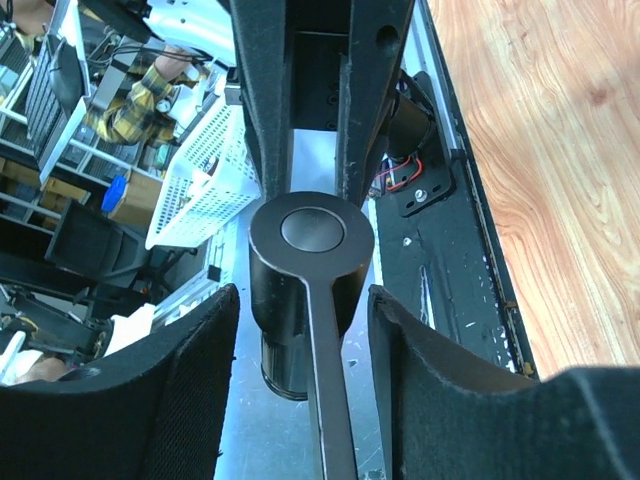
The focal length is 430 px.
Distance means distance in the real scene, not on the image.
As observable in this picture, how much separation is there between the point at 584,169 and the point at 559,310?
4.59 inches

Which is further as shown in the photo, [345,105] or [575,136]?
[575,136]

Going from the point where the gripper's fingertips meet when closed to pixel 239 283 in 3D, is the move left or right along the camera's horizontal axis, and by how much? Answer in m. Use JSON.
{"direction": "left", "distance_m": 0.131}

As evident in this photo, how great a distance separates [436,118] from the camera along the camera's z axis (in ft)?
1.615

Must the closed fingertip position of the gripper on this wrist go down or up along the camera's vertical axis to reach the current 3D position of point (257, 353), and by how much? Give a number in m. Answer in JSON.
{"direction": "down", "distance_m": 0.142}

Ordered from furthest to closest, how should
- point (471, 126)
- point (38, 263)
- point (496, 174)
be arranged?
point (38, 263) → point (471, 126) → point (496, 174)

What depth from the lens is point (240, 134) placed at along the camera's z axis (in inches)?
30.43

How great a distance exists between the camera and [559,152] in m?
0.362

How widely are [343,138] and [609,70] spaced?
32.9cm

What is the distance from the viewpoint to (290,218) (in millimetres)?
119

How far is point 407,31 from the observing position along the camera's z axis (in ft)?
0.477

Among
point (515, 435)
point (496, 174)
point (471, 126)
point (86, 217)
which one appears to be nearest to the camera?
point (515, 435)

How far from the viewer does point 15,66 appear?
363.6cm

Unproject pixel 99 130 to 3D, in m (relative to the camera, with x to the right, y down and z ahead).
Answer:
(-0.685, -0.340, 1.329)

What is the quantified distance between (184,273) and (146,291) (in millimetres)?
437

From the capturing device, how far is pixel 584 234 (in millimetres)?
322

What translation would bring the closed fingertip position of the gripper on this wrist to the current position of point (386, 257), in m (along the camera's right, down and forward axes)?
(0.079, 0.001, 0.326)

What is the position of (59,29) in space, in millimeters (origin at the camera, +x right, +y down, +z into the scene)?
(-405, -328, 662)

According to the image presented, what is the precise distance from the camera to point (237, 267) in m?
0.755

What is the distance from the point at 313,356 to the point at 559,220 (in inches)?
12.42

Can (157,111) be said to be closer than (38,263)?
Yes

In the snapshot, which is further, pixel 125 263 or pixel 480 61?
pixel 125 263

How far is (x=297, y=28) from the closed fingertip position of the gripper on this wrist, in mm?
99

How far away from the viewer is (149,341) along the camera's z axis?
95mm

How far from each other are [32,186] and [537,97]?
16.056 feet

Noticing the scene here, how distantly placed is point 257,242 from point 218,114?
856 millimetres

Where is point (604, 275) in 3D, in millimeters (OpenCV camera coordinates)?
(201, 25, 300)
